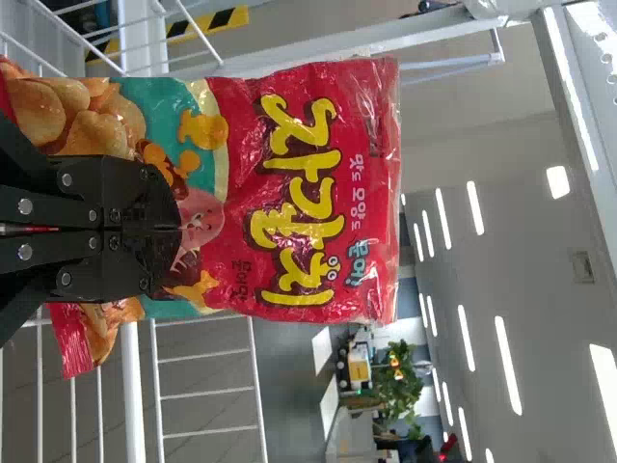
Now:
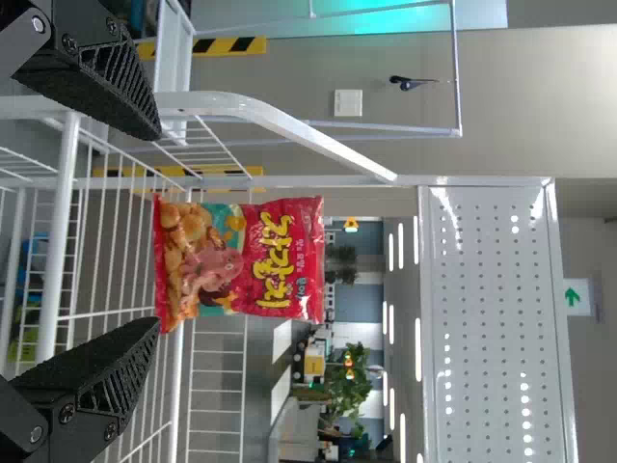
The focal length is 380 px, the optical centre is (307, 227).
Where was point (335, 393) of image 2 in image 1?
[385, 396]
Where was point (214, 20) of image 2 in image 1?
out of view
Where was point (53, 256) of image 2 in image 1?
out of view
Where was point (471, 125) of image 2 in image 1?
[509, 55]
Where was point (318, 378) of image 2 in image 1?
[366, 383]
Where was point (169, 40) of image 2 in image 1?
[134, 19]
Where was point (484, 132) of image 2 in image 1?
[526, 60]
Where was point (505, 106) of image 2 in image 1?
hidden
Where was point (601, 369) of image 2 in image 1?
out of view
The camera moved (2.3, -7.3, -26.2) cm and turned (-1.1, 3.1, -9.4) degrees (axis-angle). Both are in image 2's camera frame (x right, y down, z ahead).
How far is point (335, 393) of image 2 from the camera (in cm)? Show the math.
Match in image 1: (385, 396)
Lens distortion: small
Corrected for the turn = (385, 396) rotated by (1.1, -3.1, 9.4) degrees = (336, 395)
Shift in y = 395 - 393 = 2 px, too small to triangulate
Depth by eye ≈ 802.9 cm
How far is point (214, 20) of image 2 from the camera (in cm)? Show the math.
Match in image 1: out of view, so can't triangulate
Depth by eye ≈ 168.0 cm
